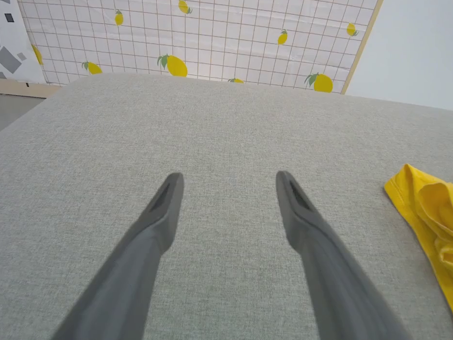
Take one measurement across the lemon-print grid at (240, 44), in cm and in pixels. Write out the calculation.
True size ≈ 123.9 cm
Edges: (34, 44), (359, 44)
Size in pixels = 359 − 34 = 325 px
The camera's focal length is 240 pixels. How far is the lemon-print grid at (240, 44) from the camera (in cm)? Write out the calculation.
Distance = focal length × true size / size in pixels = 240 × 123.9 / 325 = 91.5 cm
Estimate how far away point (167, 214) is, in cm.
8.7
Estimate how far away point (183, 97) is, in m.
0.373
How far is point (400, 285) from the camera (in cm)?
17.7
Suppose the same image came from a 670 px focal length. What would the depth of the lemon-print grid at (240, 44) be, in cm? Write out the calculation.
Distance = focal length × true size / size in pixels = 670 × 123.9 / 325 = 255.4 cm
